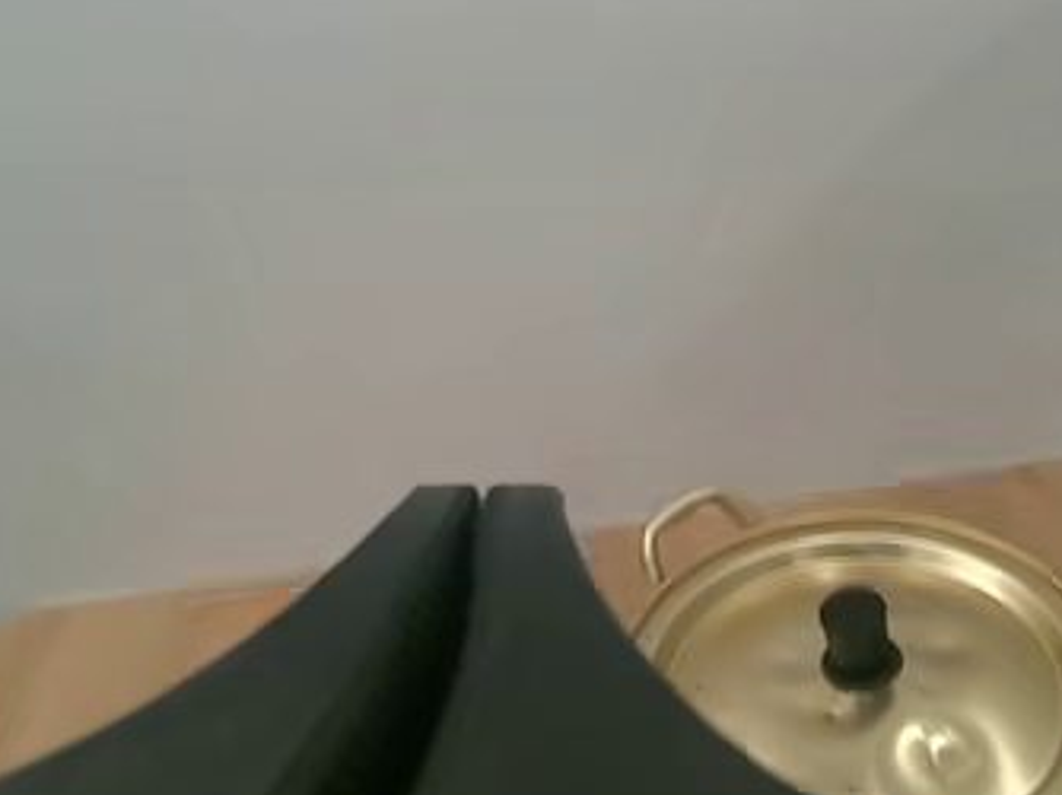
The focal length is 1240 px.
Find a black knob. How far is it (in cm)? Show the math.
Pixel: (860, 659)
Endpoints: (861, 586), (861, 688)
Size in the image = 688 − 586 = 102 px
Actual size ≈ 3.4 cm
Distance = focal length × actual size / size in the image = 1240 × 3.4 / 102 = 41.3 cm
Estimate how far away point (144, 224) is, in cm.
55.5
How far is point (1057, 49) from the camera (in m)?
0.54
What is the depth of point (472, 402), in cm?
60.4
